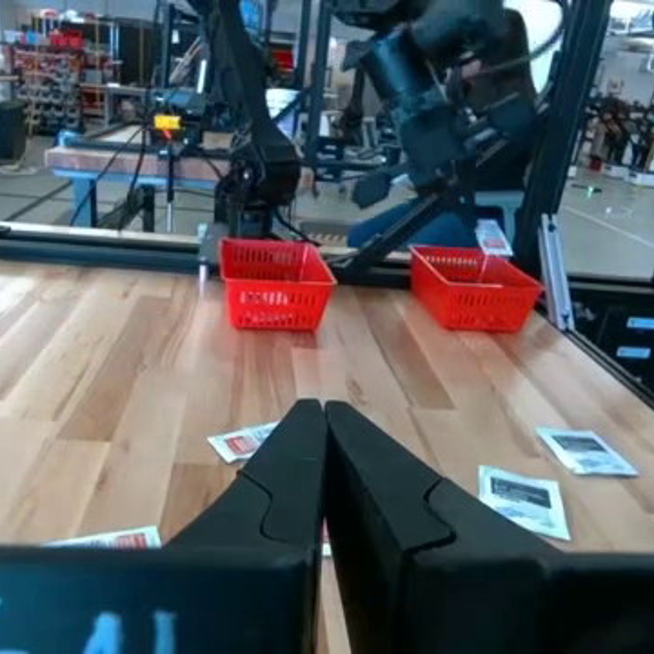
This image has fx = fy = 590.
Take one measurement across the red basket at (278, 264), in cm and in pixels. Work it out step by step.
True span ≈ 10.9 cm
Edges: (226, 285), (335, 285)
Span in the image = 335 - 226 = 109 px
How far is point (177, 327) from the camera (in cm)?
60.2
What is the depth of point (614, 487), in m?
0.402
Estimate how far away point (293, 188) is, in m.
0.725
